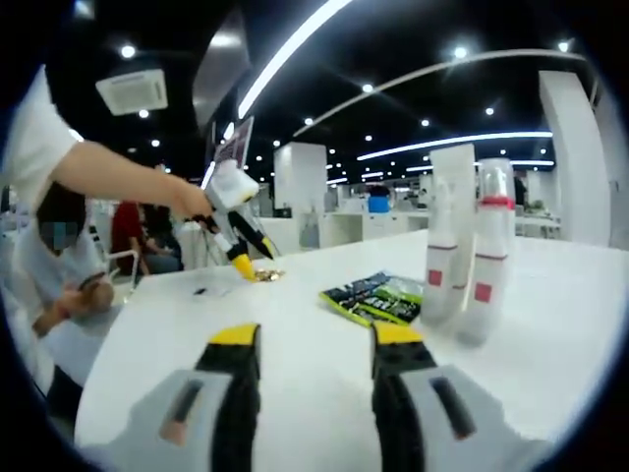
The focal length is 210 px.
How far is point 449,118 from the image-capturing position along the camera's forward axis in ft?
9.82

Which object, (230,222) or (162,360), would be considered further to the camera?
(230,222)

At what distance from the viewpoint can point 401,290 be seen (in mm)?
253

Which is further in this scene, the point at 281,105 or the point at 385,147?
the point at 385,147

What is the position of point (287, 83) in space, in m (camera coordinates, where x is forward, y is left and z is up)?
(2.474, 0.428, 2.287)

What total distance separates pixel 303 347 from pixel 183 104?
3.59 meters

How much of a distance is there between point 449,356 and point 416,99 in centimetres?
388.1

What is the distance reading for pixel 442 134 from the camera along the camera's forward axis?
371.2 centimetres

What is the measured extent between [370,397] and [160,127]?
4.40m

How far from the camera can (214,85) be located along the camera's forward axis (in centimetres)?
56.1

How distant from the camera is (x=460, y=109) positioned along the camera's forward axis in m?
2.56

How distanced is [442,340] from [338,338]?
0.340 feet

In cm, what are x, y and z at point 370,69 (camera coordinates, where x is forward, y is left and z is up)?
(207.3, -74.1, 226.3)

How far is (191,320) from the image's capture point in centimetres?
20.6

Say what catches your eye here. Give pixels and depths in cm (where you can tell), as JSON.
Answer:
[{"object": "table", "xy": [197, 354]}, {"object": "red-banded bottle", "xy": [488, 258], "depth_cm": 11.5}, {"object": "packet", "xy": [378, 295], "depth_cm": 24.7}, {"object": "sachet", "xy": [268, 276], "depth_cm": 36.9}, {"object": "tube", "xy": [454, 191], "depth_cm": 17.2}]

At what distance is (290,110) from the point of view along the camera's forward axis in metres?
3.35

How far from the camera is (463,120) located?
288.6 centimetres

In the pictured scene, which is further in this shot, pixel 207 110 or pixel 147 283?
pixel 207 110
